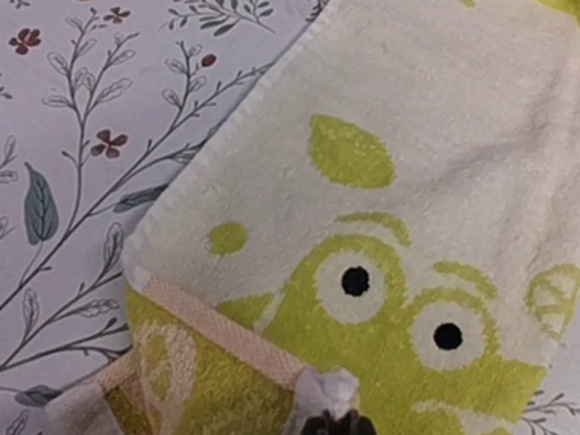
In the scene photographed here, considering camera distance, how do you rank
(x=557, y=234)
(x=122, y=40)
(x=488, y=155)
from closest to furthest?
(x=557, y=234)
(x=488, y=155)
(x=122, y=40)

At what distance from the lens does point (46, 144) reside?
188mm

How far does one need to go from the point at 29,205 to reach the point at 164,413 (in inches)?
3.66

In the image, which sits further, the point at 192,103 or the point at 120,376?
the point at 192,103

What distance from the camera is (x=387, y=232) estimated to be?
0.569 feet

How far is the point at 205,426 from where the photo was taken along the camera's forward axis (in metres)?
0.130

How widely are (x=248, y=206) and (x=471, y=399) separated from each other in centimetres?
9.7

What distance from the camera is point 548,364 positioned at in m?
0.153

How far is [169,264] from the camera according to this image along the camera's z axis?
0.532ft

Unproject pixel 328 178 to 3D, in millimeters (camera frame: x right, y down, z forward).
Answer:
(14, -14, 188)

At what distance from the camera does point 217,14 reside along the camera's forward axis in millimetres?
229

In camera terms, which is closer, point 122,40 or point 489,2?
point 122,40

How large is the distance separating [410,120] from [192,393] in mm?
137

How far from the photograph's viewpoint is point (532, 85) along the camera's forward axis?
0.740 ft

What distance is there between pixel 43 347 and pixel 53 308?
0.045 ft

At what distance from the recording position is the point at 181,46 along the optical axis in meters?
0.217

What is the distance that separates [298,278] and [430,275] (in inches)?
1.73

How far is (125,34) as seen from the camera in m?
0.219

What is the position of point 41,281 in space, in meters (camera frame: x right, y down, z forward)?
(-0.085, 0.023, 0.163)

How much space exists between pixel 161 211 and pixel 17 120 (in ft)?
0.267

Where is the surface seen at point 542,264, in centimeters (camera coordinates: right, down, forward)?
(8.9, 1.8, 16.9)

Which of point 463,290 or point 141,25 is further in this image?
point 141,25

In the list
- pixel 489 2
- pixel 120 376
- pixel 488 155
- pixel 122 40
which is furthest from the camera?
pixel 489 2
